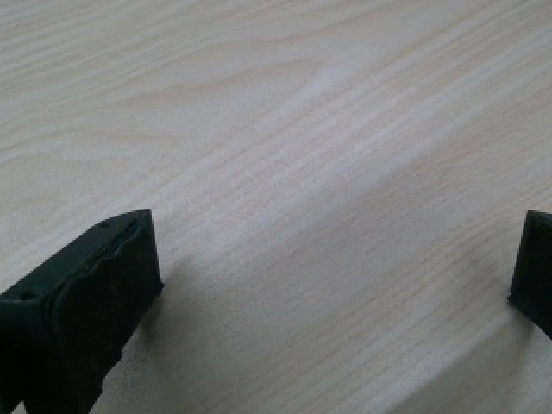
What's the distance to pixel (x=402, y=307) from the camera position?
around 94 millimetres

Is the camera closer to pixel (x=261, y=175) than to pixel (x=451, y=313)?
no

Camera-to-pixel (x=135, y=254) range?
around 80 millimetres

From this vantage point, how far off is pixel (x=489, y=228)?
around 102 millimetres

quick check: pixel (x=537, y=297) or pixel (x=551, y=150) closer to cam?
pixel (x=537, y=297)

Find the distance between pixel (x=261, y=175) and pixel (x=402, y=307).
around 55 millimetres

